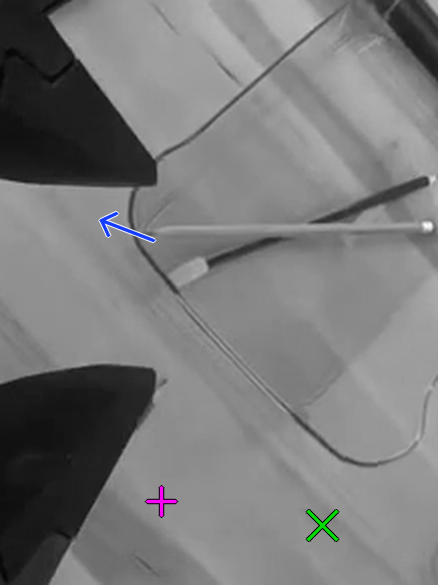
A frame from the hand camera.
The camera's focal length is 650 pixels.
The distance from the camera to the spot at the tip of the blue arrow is 376 millimeters.
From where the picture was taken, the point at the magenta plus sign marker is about 371 millimeters away.
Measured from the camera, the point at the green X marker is 390 millimeters away.
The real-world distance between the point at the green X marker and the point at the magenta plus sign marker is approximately 96 millimeters.
